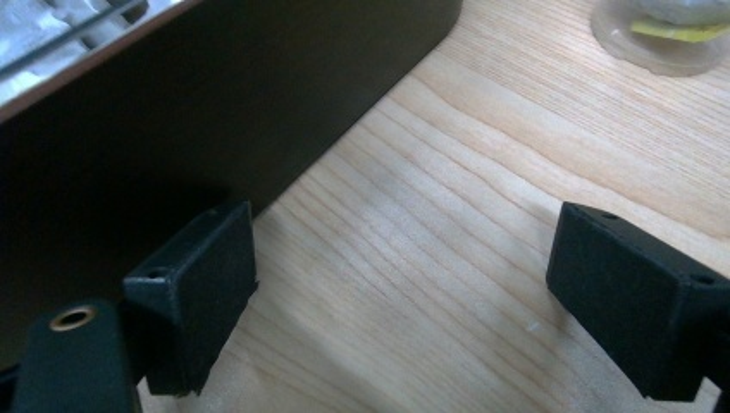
Operator: Let me know the depth of the point at (381, 102). No need to be exact. Say it as you would aloud.
Robot: thirteen centimetres
Operator: i need the depth for the point at (395, 181)
No need to be exact. Say it as you would aloud.
Robot: eleven centimetres
Operator: Compute the depth of the point at (529, 24) in camera coordinates. No need to be exact. Say it as you would aloud.
Robot: fifteen centimetres
Operator: Where along the depth axis is the point at (587, 286), counting from the camera? No need to be exact. Say it as you would aloud.
Robot: eight centimetres
Operator: Looking at this photo, what's the depth of the point at (360, 310)? No need to be exact. Say it as you would aloud.
Robot: ten centimetres
Operator: Is the point at (364, 205) farther from the camera than the point at (417, 62), or is it the other way around?
Robot: the point at (417, 62)
Operator: What's the distance between the point at (381, 102) and the point at (364, 205)? No need to be exact. Say it as you would aloud.
Robot: four centimetres
